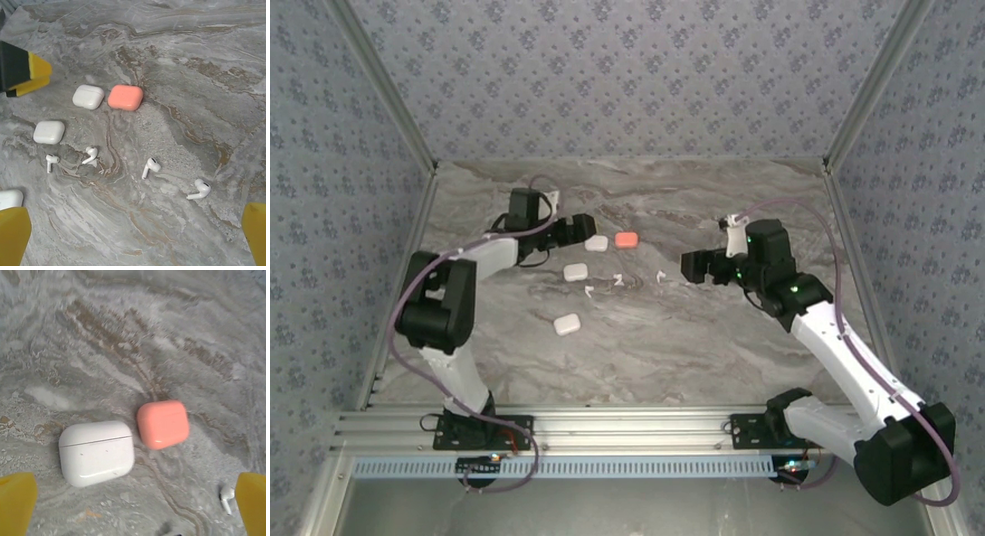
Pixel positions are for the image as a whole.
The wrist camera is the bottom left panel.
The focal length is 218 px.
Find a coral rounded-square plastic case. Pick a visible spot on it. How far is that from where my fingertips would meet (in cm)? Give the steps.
Where the fingertips would meet: pixel (133, 483), depth ≈ 9.3 cm
Coral rounded-square plastic case: pixel (162, 424), depth ≈ 20.0 cm
Forward = object depth - fingertip depth = 20.0 - 9.3 = 10.7 cm
Right of the fingertips ≈ 2.9 cm
Down from the fingertips ≈ -1.5 cm
Straight-line distance = sqrt(forward^2 + right^2 + down^2) = sqrt(10.7^2 + 2.9^2 + (-1.5)^2) = 11.2 cm
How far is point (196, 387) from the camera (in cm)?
28.1
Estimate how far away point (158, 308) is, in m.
0.267
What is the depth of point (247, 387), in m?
0.371
